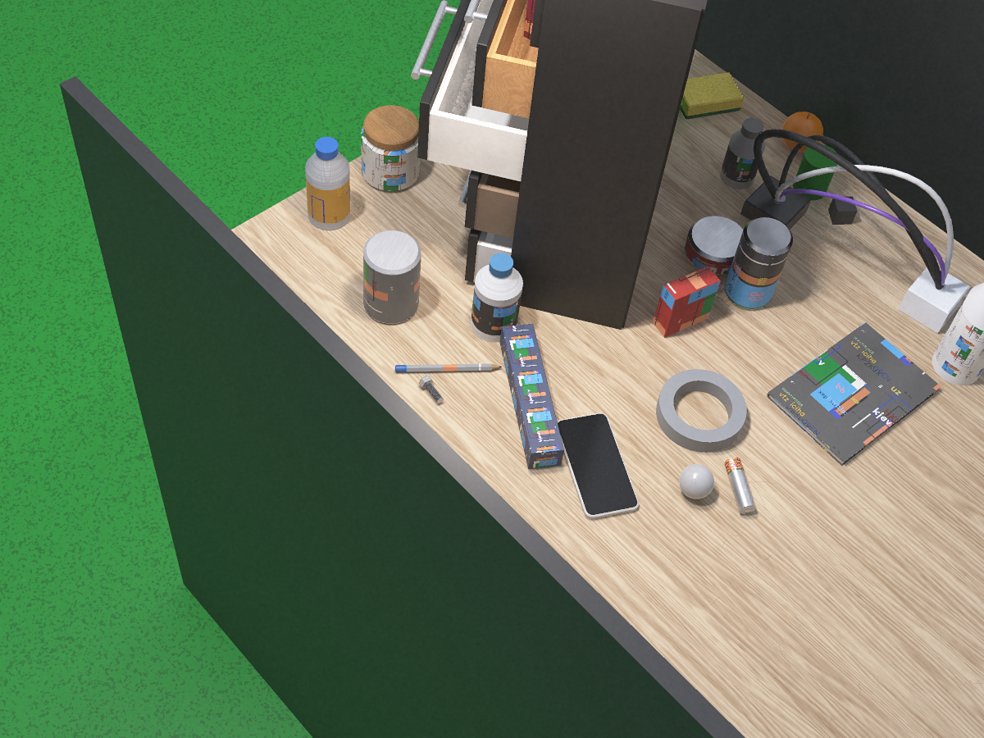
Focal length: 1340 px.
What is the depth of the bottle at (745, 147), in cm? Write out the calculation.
Physical size: about 11.0 cm
Edges: (733, 188), (754, 118)
Size in the image = sqrt((754 - 733)^2 + (188 - 118)^2) = 73 px
Depth = focal length * physical size / size in the image = 1340 * 11.0 / 73 = 201.9 cm
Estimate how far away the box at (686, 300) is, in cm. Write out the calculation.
Physical size: about 9.0 cm
Edges: (655, 315), (718, 287)
Size in the image = sqrt((718 - 655)^2 + (315 - 287)^2) = 69 px
Depth = focal length * physical size / size in the image = 1340 * 9.0 / 69 = 174.8 cm
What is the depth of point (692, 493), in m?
1.624
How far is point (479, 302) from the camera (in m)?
1.718
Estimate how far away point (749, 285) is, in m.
1.791
